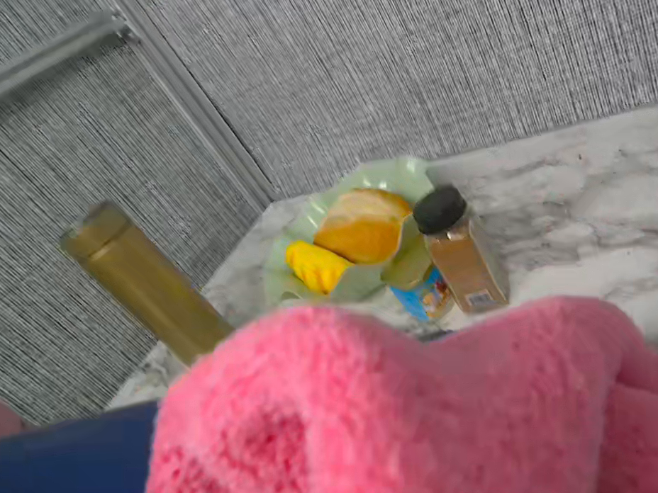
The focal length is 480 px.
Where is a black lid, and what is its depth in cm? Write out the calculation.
Position in the image: (439, 210)
Edge pixels: (417, 225), (461, 195)
Apparent span = sqrt((461 - 417)**2 + (225 - 195)**2) = 53 px
True span ~ 4.1 cm
Depth = focal length * true span / apparent span = 480 * 4.1 / 53 = 37.1 cm
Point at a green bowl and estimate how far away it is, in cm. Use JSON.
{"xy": [396, 174], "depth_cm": 59.6}
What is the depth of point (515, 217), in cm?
50.6
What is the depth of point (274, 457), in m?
0.06
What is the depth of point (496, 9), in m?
0.56
